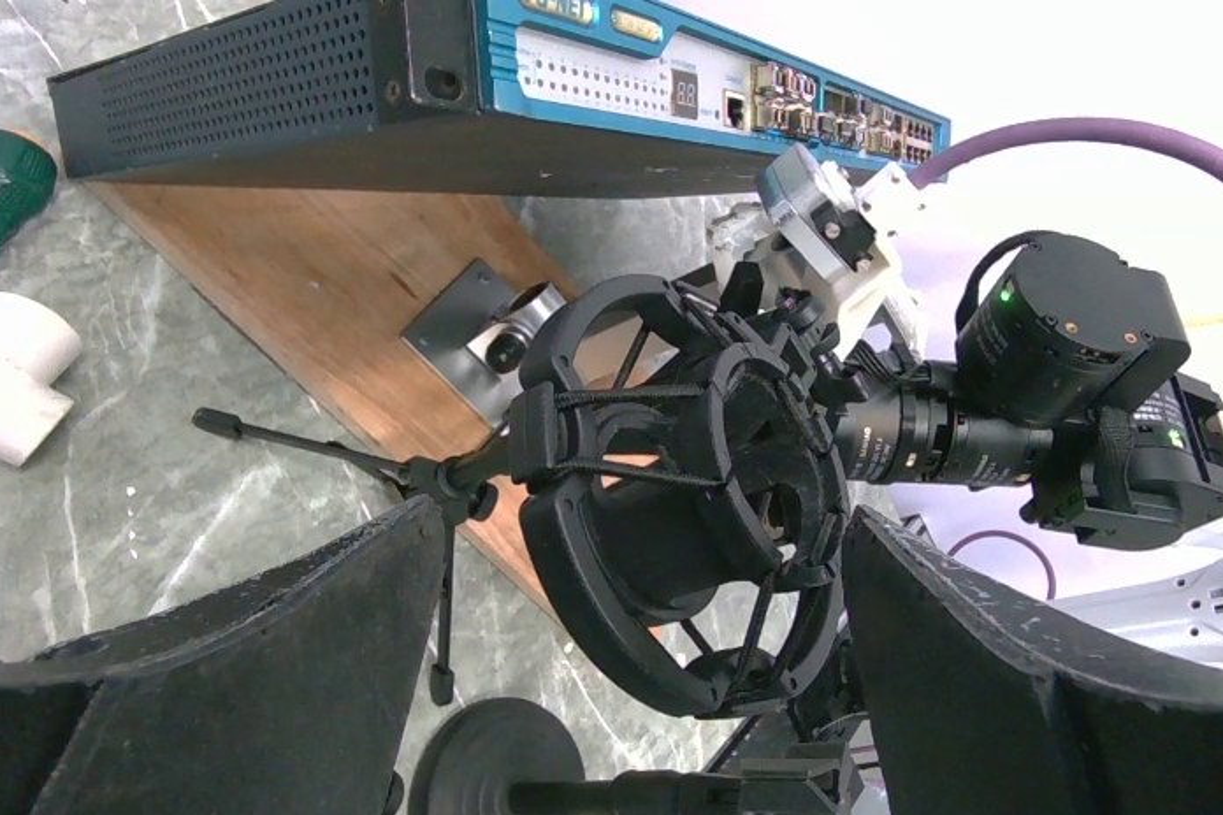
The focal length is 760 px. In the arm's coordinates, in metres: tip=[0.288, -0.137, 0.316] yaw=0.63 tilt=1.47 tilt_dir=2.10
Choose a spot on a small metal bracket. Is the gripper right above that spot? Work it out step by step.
Small metal bracket: at (475, 299)
Where the gripper would land: (187, 711)
Gap right in the image ~ 0.089 m
Gap up in the image ~ 0.275 m
Image right, in the arm's axes = (cos(yaw), sin(yaw)) = (cos(0.63), sin(0.63)) = (0.808, 0.589)
Image up, in the arm's axes = (-sin(yaw), cos(yaw)) = (-0.589, 0.808)
Move = gap right * image right + gap up * image up = 0.089 * (0.808, 0.589) + 0.275 * (-0.589, 0.808) = (-0.090, 0.275) m
New position = tip + move = (0.288, -0.137) + (-0.090, 0.275) = (0.198, 0.138) m
Distance to move = sqrt((-0.090)**2 + 0.275**2) = 0.289 m
Lined up (within 0.02 m)? 0.289 >= 0.02, so no
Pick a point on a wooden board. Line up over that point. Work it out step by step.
Wooden board: at (320, 264)
Where the gripper would land: (187, 711)
Gap right in the image ~ -0.009 m (as if seen from straight overhead; perspective puts the point's pixel right of the landing spot)
Gap up in the image ~ 0.245 m
Image right, in the arm's axes = (cos(yaw), sin(yaw)) = (cos(0.63), sin(0.63)) = (0.808, 0.589)
Image up, in the arm's axes = (-sin(yaw), cos(yaw)) = (-0.589, 0.808)
Move = gap right * image right + gap up * image up = -0.009 * (0.808, 0.589) + 0.245 * (-0.589, 0.808) = (-0.152, 0.193) m
New position = tip + move = (0.288, -0.137) + (-0.152, 0.193) = (0.136, 0.056) m
Distance to move = sqrt((-0.152)**2 + 0.193**2) = 0.246 m
Lined up already (within 0.02 m)? 0.246 >= 0.02, so no
